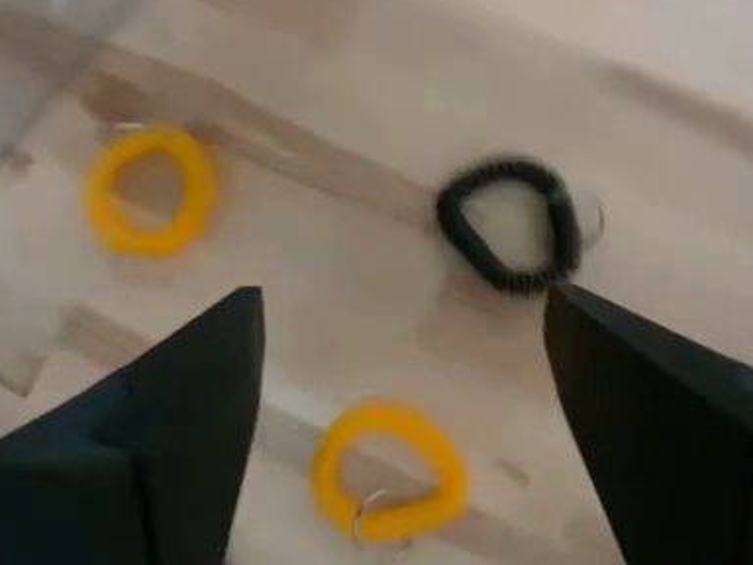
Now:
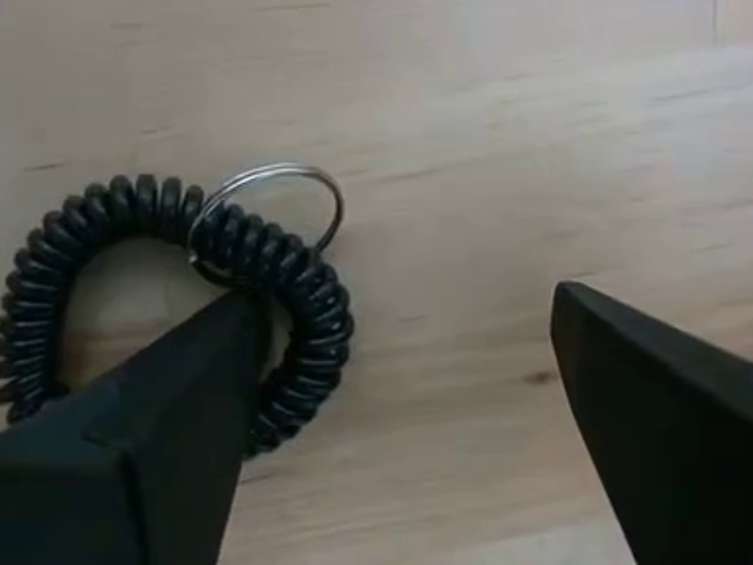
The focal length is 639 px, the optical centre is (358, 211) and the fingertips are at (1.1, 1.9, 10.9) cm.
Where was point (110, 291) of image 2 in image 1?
[485, 211]
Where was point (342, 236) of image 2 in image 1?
[602, 239]
